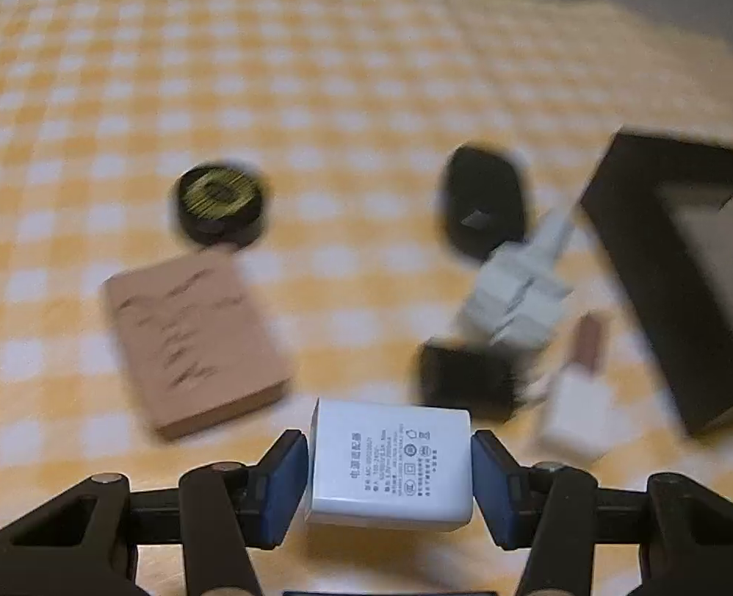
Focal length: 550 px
[request] Looking at this photo, would you say the point at <159, 312> is nearer to the camera than the point at <720, 195>?
[reply] Yes
[request] Which is closer to the camera if you compare the point at <550, 484> and the point at <325, 123>? Tell me briefly.
[reply] It looks like the point at <550, 484> is nearer.
[request] Q: distance between the point at <44, 561> and the point at <349, 159>? Tell me briefly.
[reply] Best guess: 30.3 centimeters.
[request] How far is the point at <429, 114> located from the point at <720, 195>? Tell me briefly.
[reply] They're about 23.9 centimeters apart.
